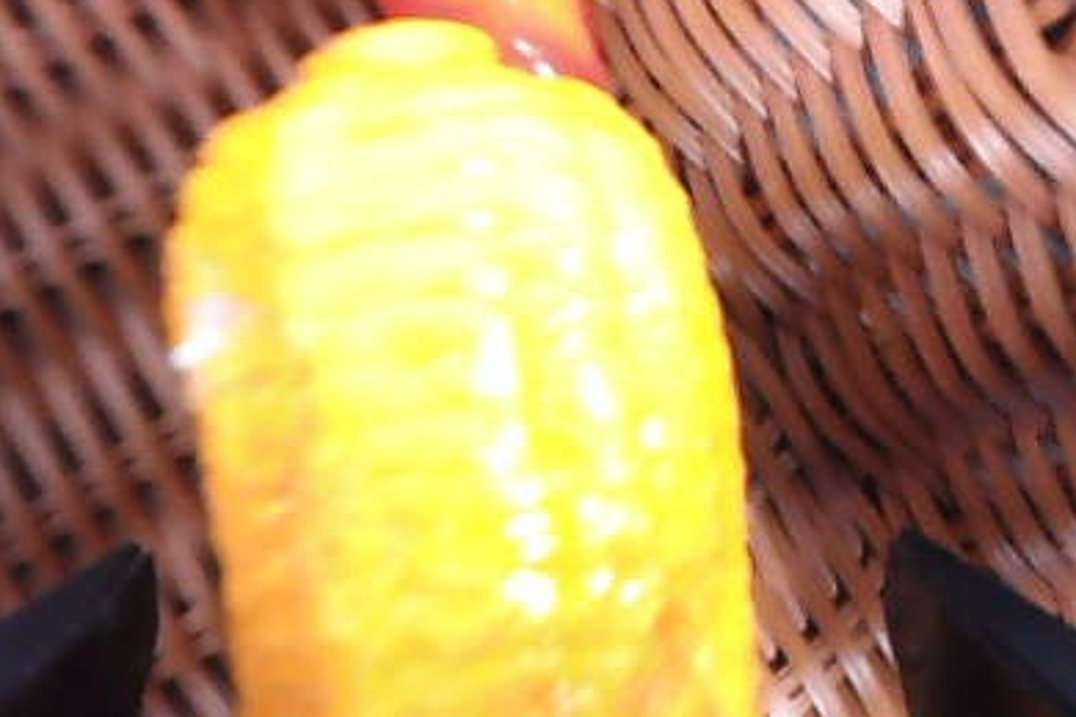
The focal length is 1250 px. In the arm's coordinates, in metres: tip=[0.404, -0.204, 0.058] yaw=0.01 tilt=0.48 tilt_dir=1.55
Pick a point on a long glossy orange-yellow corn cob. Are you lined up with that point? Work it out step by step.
Long glossy orange-yellow corn cob: pixel (462, 522)
Going straight down, the gripper lands at: (535, 572)
Offset right in the picture: about -0.006 m
Offset up in the picture: about 0.007 m
Picture right, in the arm's axes = (cos(yaw), sin(yaw)) = (cos(0.01), sin(0.01)) = (1.000, 0.010)
Picture up, in the arm's axes = (-sin(yaw), cos(yaw)) = (-0.010, 1.000)
Move = offset right * picture right + offset up * picture up = -0.006 * (1.000, 0.010) + 0.007 * (-0.010, 1.000) = (-0.006, 0.007) m
Goal = tip + move = (0.404, -0.204) + (-0.006, 0.007) = (0.398, -0.197) m
Distance to move = sqrt((-0.006)^2 + 0.007^2) = 0.009 m
Lined up (within 0.02 m)? 0.009 < 0.02, so yes
